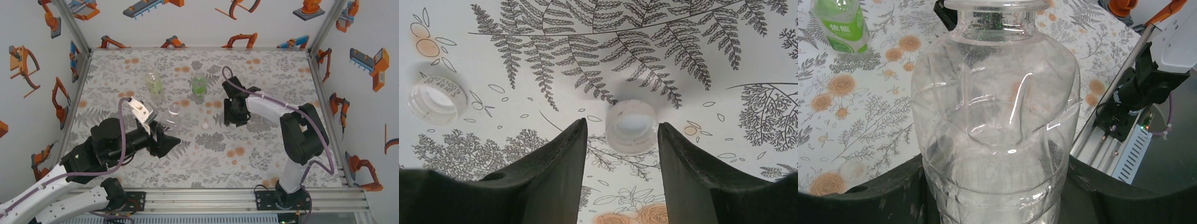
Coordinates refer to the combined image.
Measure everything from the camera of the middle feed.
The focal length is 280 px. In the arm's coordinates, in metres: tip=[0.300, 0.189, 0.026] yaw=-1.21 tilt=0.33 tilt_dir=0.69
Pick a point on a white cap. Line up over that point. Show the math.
White cap: at (436, 99)
Where the gripper would land: (624, 115)
Gap right in the picture ≈ -0.117 m
Gap up in the picture ≈ 0.002 m
Picture right, in the arm's axes = (cos(yaw), sin(yaw)) = (cos(-1.21), sin(-1.21)) = (0.353, -0.936)
Picture up, in the arm's axes = (-sin(yaw), cos(yaw)) = (0.936, 0.353)
Move = gap right · picture right + gap up · picture up = -0.117 · (0.353, -0.936) + 0.002 · (0.936, 0.353) = (-0.039, 0.110) m
Goal = tip + move = (0.300, 0.189) + (-0.039, 0.110) = (0.261, 0.299) m
Length of the move = √((-0.039)² + 0.110²) = 0.117 m
Lined up to begin with (within 0.02 m)? 0.117 ≥ 0.02, so no
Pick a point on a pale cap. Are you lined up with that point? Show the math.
Pale cap: at (632, 125)
Where the gripper would land: (624, 115)
Gap right in the picture ≈ 0.005 m
Gap up in the picture ≈ -0.005 m
Picture right, in the arm's axes = (cos(yaw), sin(yaw)) = (cos(-1.21), sin(-1.21)) = (0.353, -0.936)
Picture up, in the arm's axes = (-sin(yaw), cos(yaw)) = (0.936, 0.353)
Move = gap right · picture right + gap up · picture up = 0.005 · (0.353, -0.936) + (-0.005) · (0.936, 0.353) = (-0.003, -0.006) m
Goal = tip + move = (0.300, 0.189) + (-0.003, -0.006) = (0.297, 0.183) m
Length of the move = √((-0.003)² + (-0.006)²) = 0.007 m
Lined up (within 0.02 m)? 0.007 < 0.02, so yes
